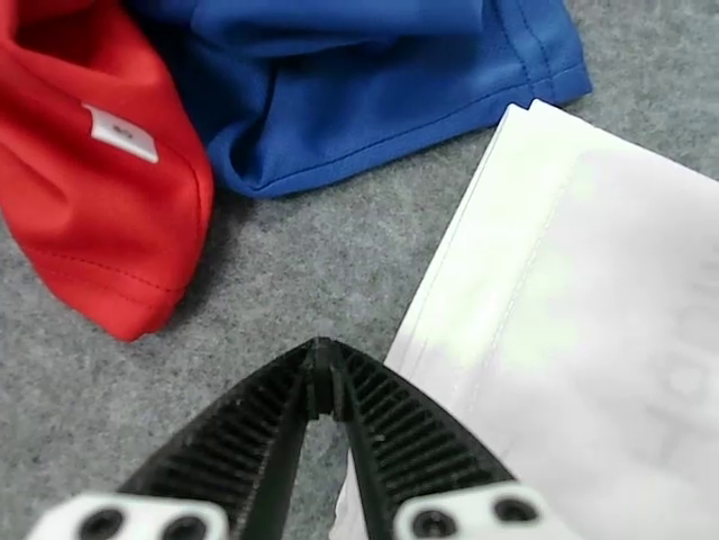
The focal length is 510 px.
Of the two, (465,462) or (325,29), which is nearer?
(465,462)

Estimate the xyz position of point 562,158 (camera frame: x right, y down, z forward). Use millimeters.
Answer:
(65, -32, 155)

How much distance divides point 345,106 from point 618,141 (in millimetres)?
84

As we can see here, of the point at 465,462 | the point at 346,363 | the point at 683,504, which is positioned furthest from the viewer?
the point at 683,504

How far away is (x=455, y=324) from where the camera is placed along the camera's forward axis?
0.149 m

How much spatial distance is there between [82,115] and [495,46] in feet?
0.390

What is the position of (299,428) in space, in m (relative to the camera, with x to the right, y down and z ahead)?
(-0.011, 0.036, 0.113)

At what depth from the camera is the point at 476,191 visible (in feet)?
0.515

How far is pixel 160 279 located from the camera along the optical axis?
0.457ft

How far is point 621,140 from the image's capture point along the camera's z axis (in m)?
0.156

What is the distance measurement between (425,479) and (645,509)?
93mm

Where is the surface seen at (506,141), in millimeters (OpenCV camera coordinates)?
(48, -38, 157)

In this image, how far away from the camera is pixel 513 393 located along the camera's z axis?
14.5 cm

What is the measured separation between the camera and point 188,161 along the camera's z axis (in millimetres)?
137

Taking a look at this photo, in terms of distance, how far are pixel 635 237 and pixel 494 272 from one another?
4.2cm

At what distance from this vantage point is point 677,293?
148 millimetres

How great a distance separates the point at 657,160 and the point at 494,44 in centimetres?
6.0

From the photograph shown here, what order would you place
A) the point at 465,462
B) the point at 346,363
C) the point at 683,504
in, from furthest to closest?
the point at 683,504 > the point at 346,363 > the point at 465,462

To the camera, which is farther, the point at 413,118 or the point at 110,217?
the point at 413,118

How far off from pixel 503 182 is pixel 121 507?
13.0 centimetres

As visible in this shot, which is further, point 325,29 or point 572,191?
point 572,191

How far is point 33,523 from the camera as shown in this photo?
14.7cm

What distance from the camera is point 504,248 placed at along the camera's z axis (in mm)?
153
